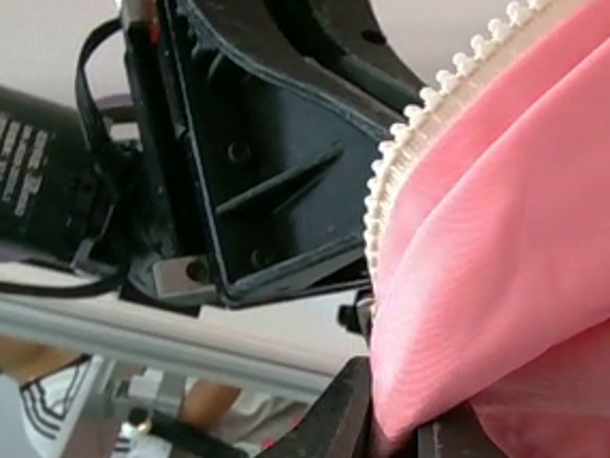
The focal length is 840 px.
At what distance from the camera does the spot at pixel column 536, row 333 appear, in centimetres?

12.1

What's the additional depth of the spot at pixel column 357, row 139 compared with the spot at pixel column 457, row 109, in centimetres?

6.9

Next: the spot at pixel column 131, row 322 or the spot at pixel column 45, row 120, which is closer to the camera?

spot at pixel column 45, row 120

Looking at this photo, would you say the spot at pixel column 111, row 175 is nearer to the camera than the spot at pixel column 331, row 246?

No

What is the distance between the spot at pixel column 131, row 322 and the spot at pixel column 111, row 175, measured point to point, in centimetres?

54.6

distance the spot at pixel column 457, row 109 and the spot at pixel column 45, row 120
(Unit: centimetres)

20.7

